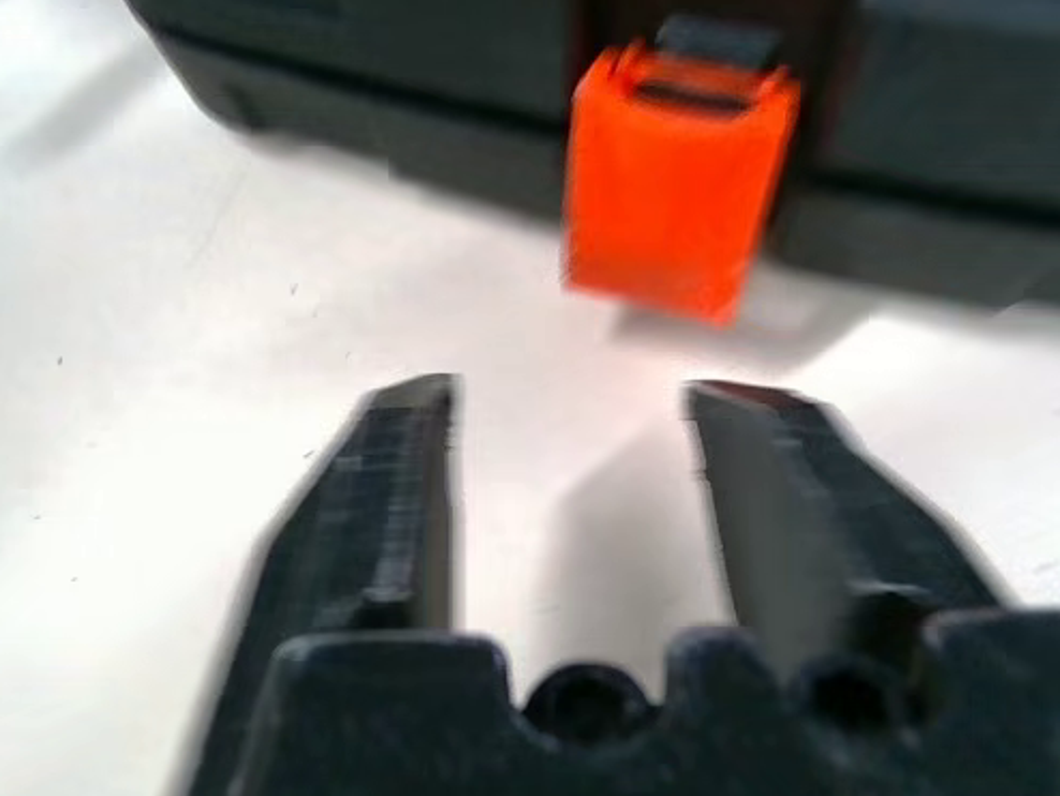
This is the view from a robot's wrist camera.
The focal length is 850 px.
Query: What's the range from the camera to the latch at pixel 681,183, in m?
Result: Somewhere near 0.110 metres.
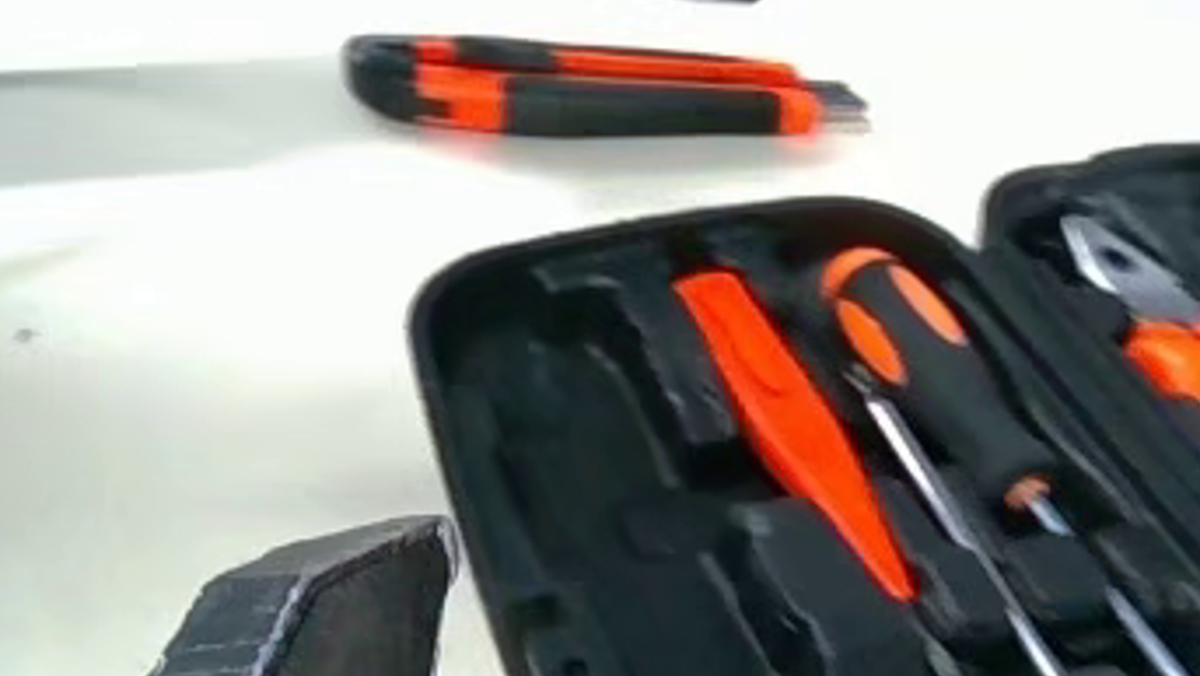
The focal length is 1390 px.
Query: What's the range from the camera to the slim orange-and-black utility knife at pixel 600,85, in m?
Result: Somewhere near 0.398 metres.
